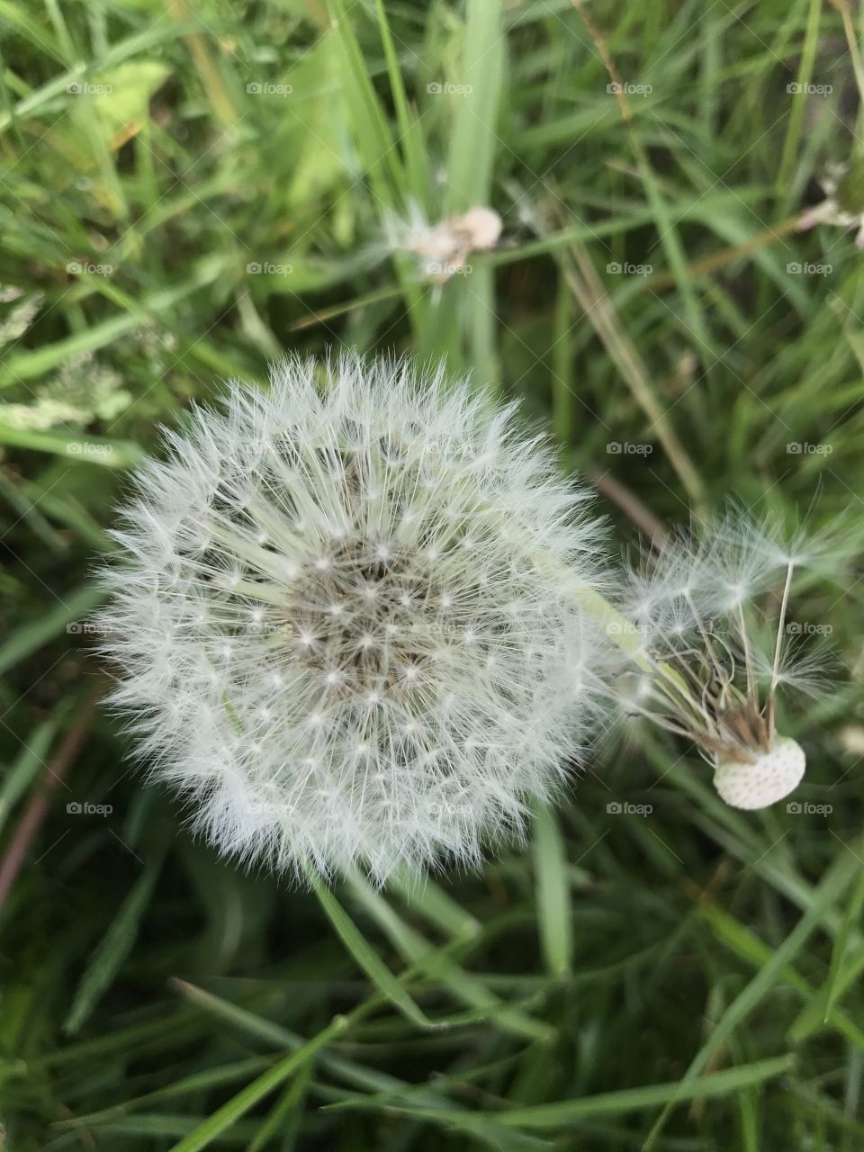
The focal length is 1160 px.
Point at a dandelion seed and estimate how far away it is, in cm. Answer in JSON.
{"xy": [355, 617], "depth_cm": 10.8}
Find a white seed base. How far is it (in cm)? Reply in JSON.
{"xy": [761, 777], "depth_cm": 10.9}
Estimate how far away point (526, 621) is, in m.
0.109
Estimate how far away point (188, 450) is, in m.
0.112
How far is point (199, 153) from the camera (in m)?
0.143
